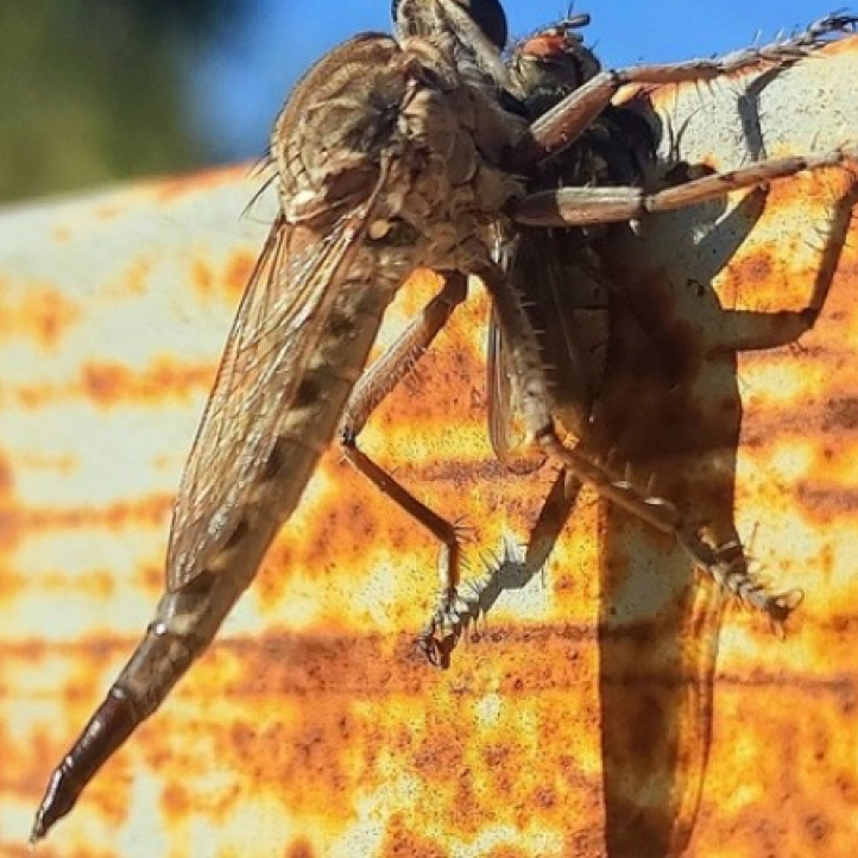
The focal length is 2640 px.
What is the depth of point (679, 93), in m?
0.072
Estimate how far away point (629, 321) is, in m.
0.071
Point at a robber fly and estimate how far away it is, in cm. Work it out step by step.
Position in the image: (338, 276)
Edges: (38, 832), (623, 69)
Apparent size = sqrt((623 - 38)^2 + (832 - 69)^2) = 961 px
Real size ≈ 2.8 cm
Depth = focal length * real size / apparent size = 2640 * 2.8 / 961 = 7.7 cm
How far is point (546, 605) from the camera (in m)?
0.071
